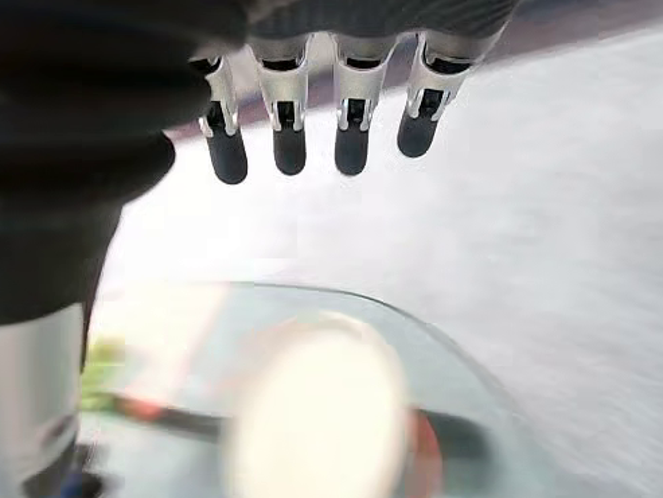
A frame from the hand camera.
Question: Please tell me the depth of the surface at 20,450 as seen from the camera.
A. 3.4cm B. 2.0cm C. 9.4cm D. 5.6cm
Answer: C.

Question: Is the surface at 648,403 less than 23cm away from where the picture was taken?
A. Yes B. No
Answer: B.

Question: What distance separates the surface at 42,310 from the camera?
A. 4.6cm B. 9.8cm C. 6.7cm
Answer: C.

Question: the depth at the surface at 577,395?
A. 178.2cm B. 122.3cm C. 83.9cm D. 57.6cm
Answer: D.

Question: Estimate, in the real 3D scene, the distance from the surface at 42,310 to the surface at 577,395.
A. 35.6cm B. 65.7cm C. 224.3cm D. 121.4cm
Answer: B.

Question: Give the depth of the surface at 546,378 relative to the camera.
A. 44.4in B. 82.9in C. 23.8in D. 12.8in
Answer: C.

